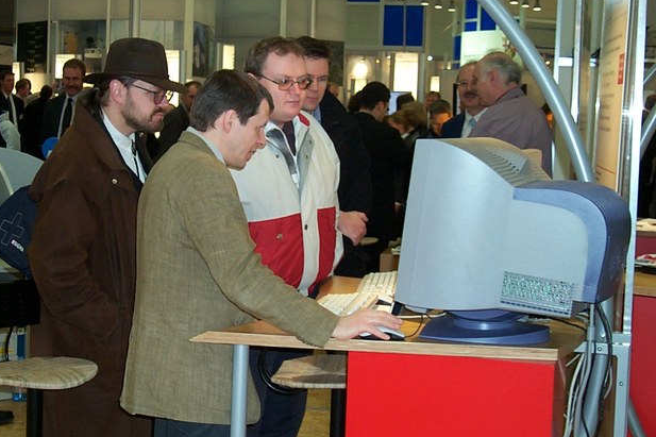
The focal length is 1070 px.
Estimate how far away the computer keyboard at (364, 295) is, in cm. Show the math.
Endpoints: (317, 300), (394, 294)
Physical size ≈ 20.2 cm
Size in the image = sqrt((394 - 317)^2 + (300 - 294)^2) = 77 px
Distance from the camera = focal length * physical size / size in the image = 1070 * 20.2 / 77 = 280.7 cm
